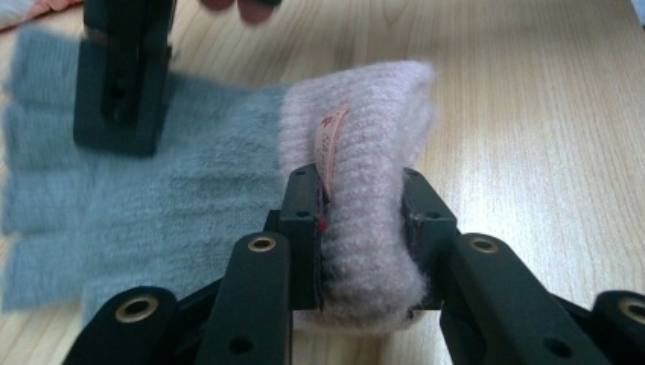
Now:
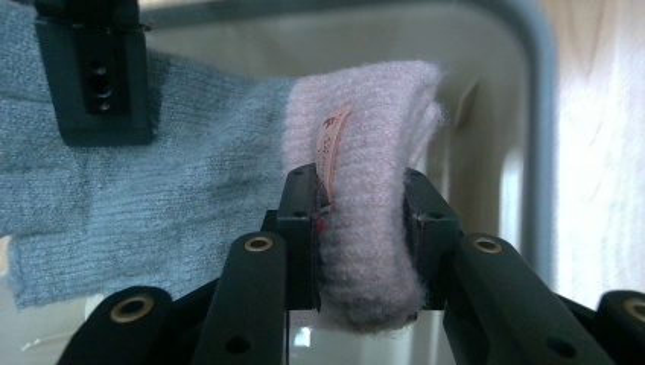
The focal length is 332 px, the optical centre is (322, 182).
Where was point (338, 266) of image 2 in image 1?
moved
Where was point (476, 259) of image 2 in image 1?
on the gripper
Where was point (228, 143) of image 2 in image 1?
moved
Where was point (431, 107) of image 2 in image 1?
moved
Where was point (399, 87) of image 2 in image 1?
moved
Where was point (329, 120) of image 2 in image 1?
moved
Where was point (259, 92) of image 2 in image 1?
moved
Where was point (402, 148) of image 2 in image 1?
moved
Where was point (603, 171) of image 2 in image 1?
out of view
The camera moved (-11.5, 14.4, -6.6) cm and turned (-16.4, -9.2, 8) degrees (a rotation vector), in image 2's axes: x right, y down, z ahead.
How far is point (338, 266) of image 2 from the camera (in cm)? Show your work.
In image 1: it moved, so can't triangulate
Depth by eye: about 8.4 cm
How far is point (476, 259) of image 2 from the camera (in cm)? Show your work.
In image 1: it moves with the camera, so can't triangulate
Depth by eye: about 6.6 cm
